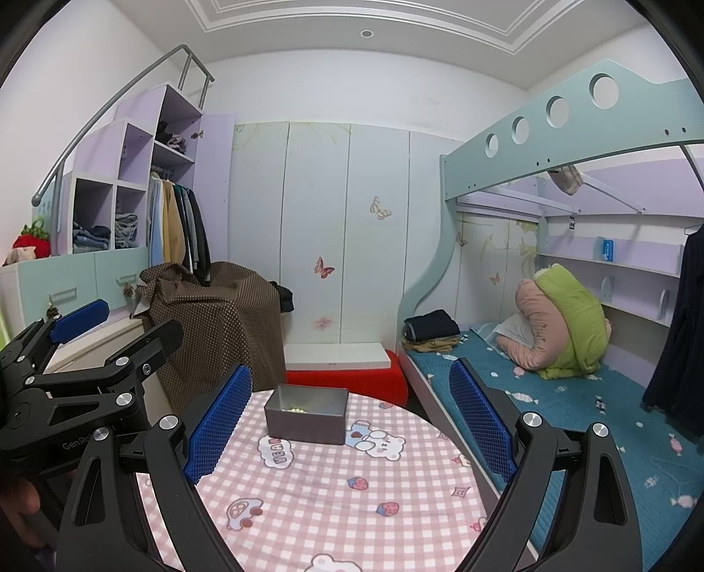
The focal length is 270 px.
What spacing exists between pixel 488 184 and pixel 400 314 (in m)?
1.012

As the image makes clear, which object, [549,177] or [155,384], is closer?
[155,384]

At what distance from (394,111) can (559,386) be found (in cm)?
198.5

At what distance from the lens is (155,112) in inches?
35.31

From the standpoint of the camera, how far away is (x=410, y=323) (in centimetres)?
163.7

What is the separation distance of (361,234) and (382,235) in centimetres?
14.0

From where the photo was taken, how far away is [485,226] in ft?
5.716

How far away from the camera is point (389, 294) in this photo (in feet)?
5.903

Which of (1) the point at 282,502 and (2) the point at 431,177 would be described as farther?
(2) the point at 431,177

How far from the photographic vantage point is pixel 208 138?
4.674 ft

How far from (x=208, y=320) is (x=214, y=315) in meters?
0.037

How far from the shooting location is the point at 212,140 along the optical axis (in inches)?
56.50

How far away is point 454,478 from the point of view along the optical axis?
1.101 feet

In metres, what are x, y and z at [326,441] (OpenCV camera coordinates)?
(-0.037, 0.265, 0.437)

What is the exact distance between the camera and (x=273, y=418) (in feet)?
1.435

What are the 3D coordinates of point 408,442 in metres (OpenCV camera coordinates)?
(0.114, 0.276, 0.439)

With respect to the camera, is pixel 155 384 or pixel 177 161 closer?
pixel 155 384

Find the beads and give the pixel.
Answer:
(296,410)
